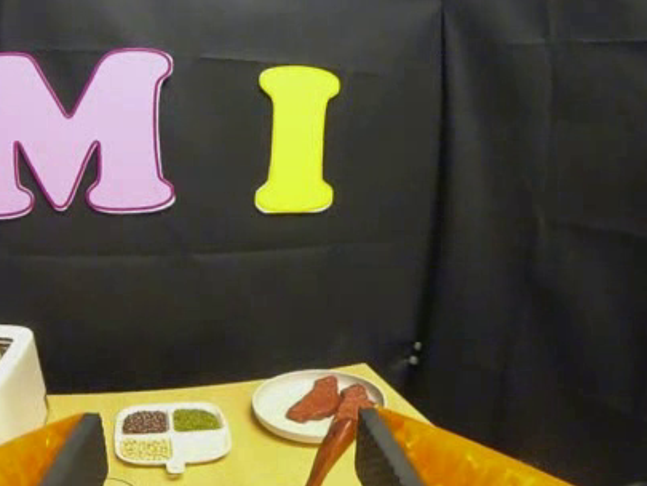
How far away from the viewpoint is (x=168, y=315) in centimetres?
88.4

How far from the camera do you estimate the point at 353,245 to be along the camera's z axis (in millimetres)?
1056

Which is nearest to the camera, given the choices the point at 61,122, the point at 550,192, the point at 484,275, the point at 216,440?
the point at 216,440

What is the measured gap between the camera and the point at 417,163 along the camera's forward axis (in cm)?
110.8

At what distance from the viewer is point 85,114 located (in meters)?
0.74

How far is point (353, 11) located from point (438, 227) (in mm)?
573

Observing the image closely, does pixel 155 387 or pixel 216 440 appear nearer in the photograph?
pixel 216 440

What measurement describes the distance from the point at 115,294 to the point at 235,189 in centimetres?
30.2

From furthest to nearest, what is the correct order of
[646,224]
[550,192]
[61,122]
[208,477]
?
1. [550,192]
2. [646,224]
3. [61,122]
4. [208,477]

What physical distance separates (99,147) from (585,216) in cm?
91.2

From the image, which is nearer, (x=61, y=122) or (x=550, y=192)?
(x=61, y=122)

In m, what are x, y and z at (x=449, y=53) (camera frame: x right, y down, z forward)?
(0.320, -0.499, 1.128)

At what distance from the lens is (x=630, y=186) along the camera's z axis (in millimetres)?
848

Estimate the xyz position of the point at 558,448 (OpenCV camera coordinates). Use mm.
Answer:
(525, 505, 941)

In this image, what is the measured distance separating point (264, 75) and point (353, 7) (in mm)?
290

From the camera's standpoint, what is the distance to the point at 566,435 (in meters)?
0.93

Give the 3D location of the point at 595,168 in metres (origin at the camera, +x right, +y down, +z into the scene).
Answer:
(0.544, -0.146, 0.901)

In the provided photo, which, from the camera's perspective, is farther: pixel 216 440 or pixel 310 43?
pixel 310 43

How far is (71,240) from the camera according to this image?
30.46 inches

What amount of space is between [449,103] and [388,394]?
28.53 inches

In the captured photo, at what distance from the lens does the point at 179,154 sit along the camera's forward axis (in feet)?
2.75

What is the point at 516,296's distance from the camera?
1.04 meters

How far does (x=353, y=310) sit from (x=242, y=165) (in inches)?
16.96
